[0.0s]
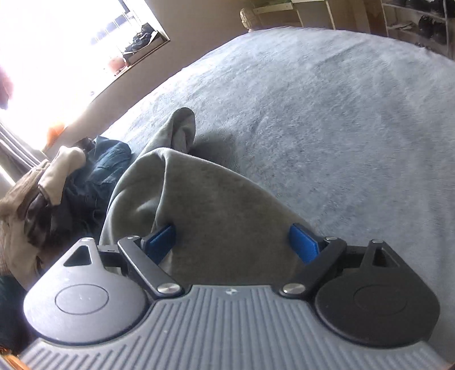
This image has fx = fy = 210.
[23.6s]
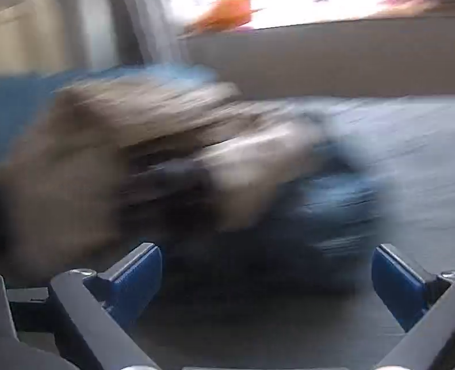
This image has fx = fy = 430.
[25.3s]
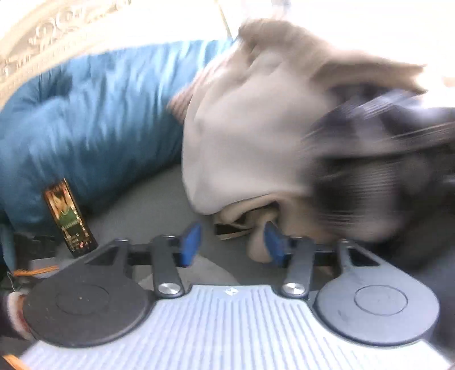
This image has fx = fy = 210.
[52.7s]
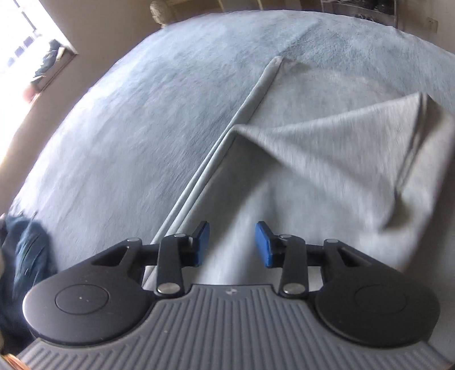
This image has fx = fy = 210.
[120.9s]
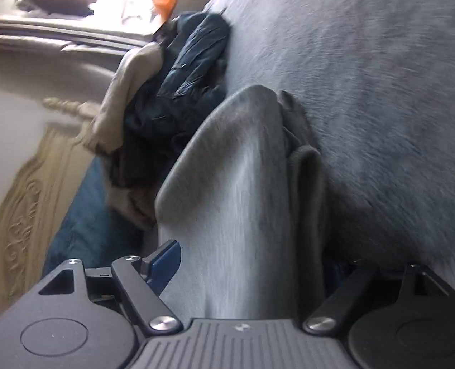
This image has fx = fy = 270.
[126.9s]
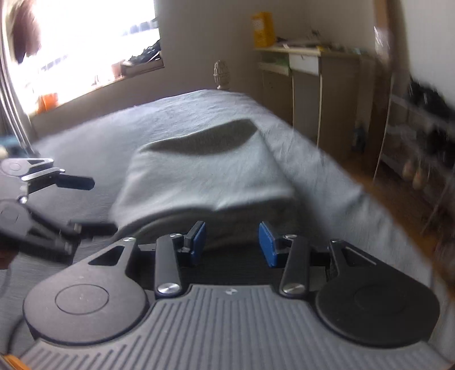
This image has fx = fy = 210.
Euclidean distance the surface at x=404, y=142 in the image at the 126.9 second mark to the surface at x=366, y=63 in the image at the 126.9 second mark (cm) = 52.7
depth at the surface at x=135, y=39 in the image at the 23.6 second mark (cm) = 205.4
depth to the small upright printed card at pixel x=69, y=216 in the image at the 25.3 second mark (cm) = 32.1
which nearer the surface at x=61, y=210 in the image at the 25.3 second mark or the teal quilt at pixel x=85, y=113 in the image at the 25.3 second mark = surface at x=61, y=210 in the image at the 25.3 second mark
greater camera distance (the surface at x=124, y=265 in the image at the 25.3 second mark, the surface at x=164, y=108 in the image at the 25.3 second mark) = surface at x=164, y=108 in the image at the 25.3 second mark
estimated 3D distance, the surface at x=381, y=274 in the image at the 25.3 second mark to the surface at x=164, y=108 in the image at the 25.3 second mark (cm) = 48.7
